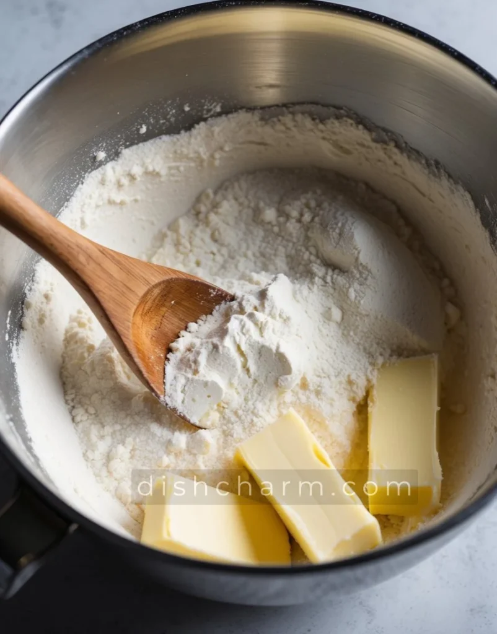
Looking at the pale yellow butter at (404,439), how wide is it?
3.0 cm
